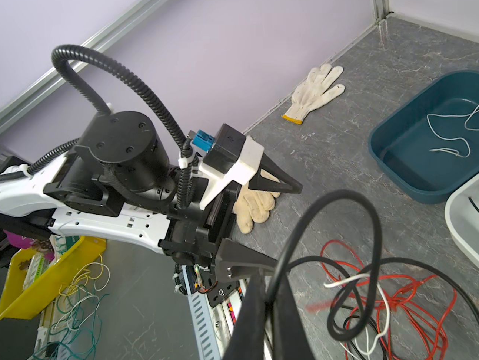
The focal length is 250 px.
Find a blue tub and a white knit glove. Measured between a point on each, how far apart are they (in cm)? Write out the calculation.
Blue tub: pixel (429, 175), depth ~ 45.6 cm
White knit glove: pixel (310, 98), depth ~ 69.8 cm
Difference in the image plane ~ 24.6 cm
Depth difference = 69.8 - 45.6 = 24.2 cm
Distance = sqrt(difference in the image plane**2 + depth difference**2) = sqrt(24.6**2 + 24.2**2) = 34.5 cm
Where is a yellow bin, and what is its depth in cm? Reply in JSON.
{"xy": [21, 303], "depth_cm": 65.6}
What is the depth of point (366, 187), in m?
0.501
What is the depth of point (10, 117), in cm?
52.2
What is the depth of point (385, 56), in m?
0.672
